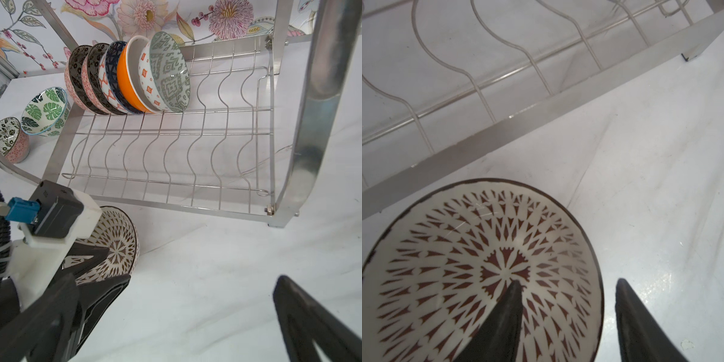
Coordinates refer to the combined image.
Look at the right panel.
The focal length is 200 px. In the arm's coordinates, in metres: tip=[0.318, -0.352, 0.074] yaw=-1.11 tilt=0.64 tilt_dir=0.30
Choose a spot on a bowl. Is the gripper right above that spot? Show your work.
Bowl: at (471, 272)
Spot straight below the gripper: (561, 261)
Offset right in the picture ≈ -0.060 m
Offset up in the picture ≈ -0.002 m
Picture right, in the arm's axes = (cos(yaw), sin(yaw)) = (cos(-1.11), sin(-1.11)) = (0.445, -0.896)
Picture up, in the arm's axes = (-sin(yaw), cos(yaw)) = (0.896, 0.445)
Move = offset right × picture right + offset up × picture up = -0.060 × (0.445, -0.896) + (-0.002) × (0.896, 0.445) = (-0.028, 0.053) m
New position = tip + move = (0.318, -0.352) + (-0.028, 0.053) = (0.290, -0.299) m
Length of the move = √((-0.028)² + 0.053²) = 0.060 m
Lined up (within 0.02 m)? 0.060 ≥ 0.02, so no
